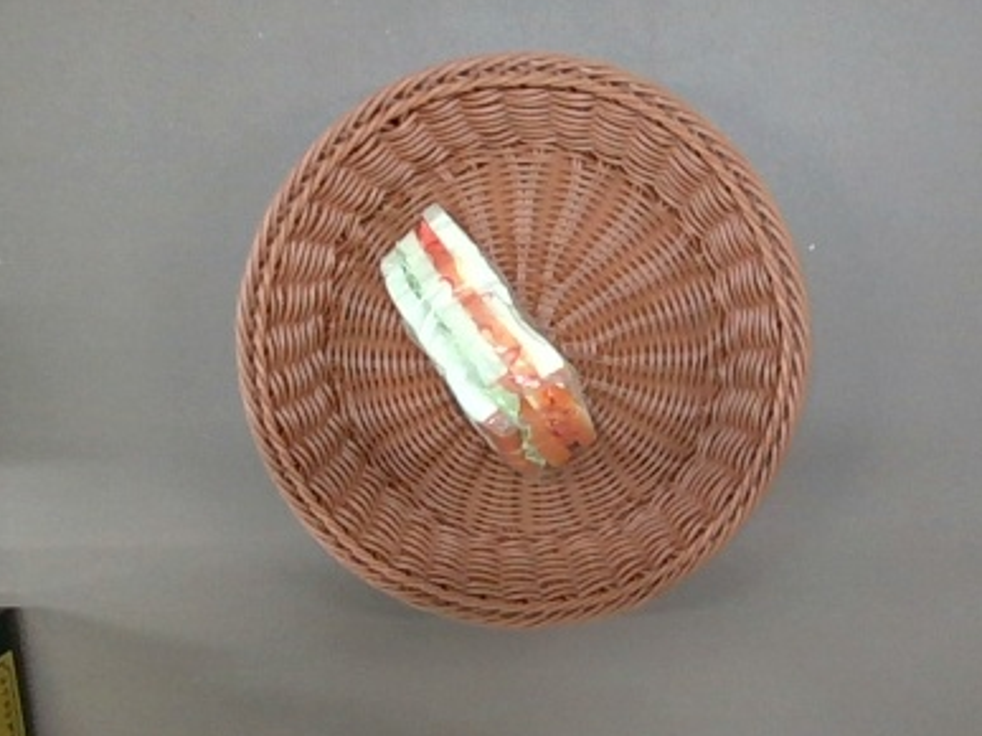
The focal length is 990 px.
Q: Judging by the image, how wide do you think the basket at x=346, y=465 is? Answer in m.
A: approximately 0.291 meters
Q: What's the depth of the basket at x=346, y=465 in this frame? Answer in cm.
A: approximately 54.7 centimeters
